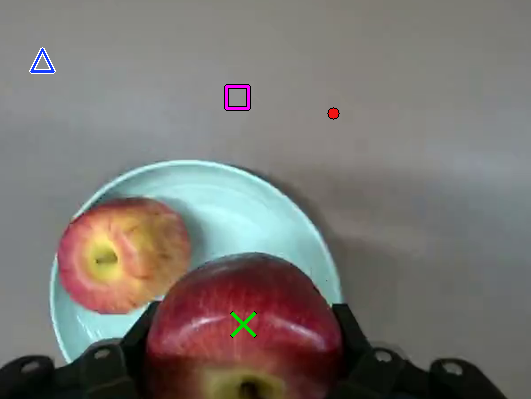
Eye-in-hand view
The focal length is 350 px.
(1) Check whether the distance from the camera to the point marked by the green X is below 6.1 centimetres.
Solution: no
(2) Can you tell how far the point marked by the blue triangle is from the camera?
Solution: approx. 25.0 centimetres
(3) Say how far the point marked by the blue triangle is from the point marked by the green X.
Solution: approx. 25.1 centimetres
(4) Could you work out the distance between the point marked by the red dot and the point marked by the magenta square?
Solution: approx. 6.8 centimetres
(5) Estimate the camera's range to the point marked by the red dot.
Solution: approx. 23.7 centimetres
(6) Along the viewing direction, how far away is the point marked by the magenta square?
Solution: approx. 24.1 centimetres
